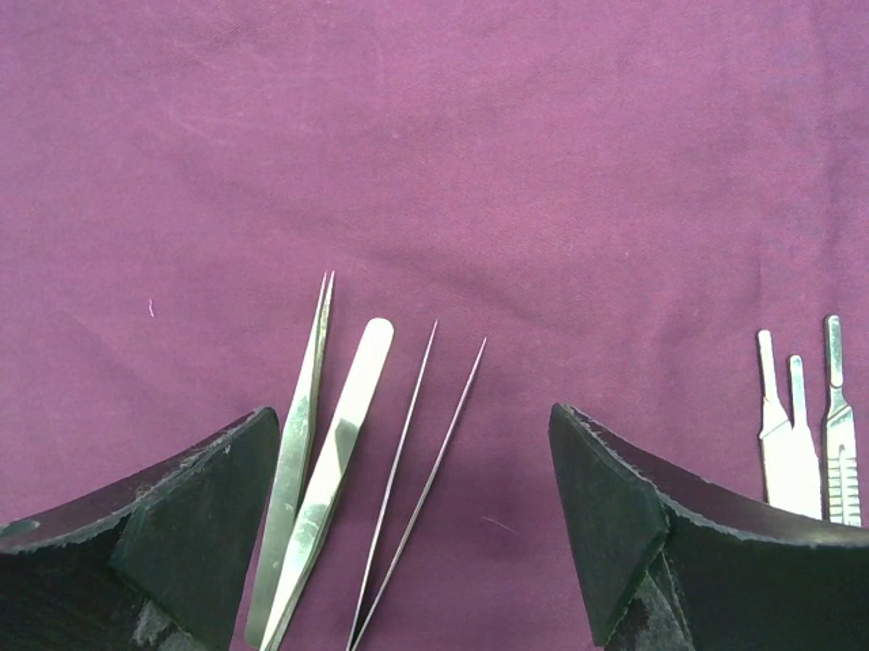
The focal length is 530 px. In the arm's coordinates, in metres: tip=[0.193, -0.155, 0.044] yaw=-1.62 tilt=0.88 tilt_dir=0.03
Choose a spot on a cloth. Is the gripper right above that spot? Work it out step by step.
Cloth: at (604, 186)
Where the gripper would land: (426, 406)
Error right in the image ≈ 0.059 m
Error up in the image ≈ 0.073 m
Image right, in the arm's axes = (cos(yaw), sin(yaw)) = (cos(-1.62), sin(-1.62)) = (-0.049, -0.999)
Image up, in the arm's axes = (-sin(yaw), cos(yaw)) = (0.999, -0.049)
Move = error right × image right + error up × image up = 0.059 × (-0.049, -0.999) + 0.073 × (0.999, -0.049) = (0.070, -0.063) m
Target = tip + move = (0.193, -0.155) + (0.070, -0.063) = (0.263, -0.218) m
Distance to move = √(0.070² + (-0.063)²) = 0.094 m
Lined up (within 0.02 m)? 0.094 ≥ 0.02, so no
